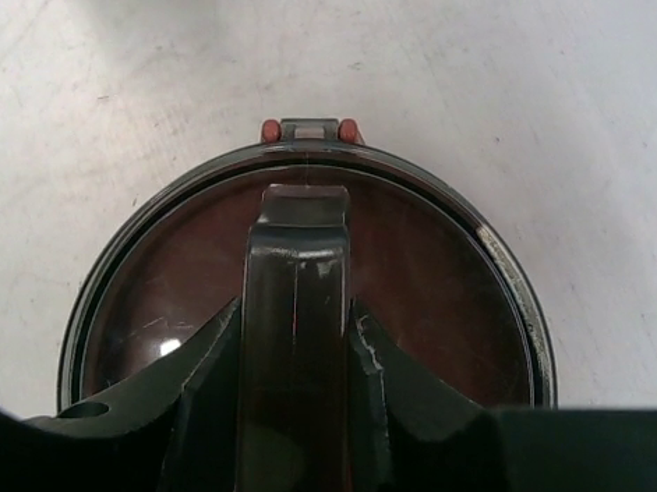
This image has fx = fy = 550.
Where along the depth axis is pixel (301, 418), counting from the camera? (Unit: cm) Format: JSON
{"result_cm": 11}
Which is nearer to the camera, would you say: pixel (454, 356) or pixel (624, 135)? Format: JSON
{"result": "pixel (454, 356)"}
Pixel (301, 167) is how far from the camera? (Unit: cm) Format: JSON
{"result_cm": 16}
